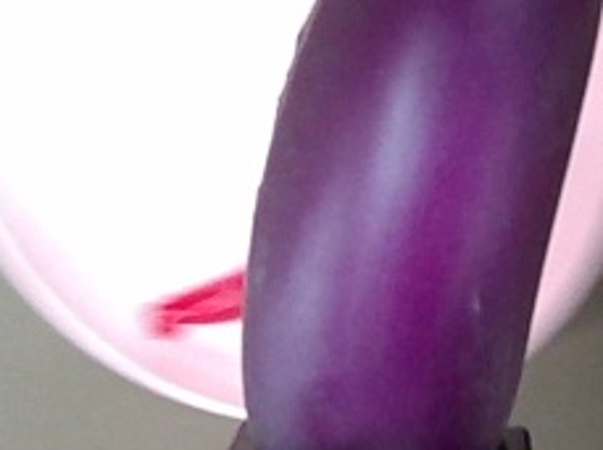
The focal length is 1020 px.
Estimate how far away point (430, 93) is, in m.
0.119
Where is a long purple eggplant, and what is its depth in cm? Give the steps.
Position in the image: (443, 59)
Endpoints: (252, 227), (537, 281)
Span in pixels = sqrt((537 - 252)^2 + (281 - 227)^2) = 290 px
Physical span: about 3.7 cm
Depth = focal length * physical span / span in pixels = 1020 * 3.7 / 290 = 13.0 cm
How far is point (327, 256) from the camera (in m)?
0.123
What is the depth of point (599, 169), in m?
0.276
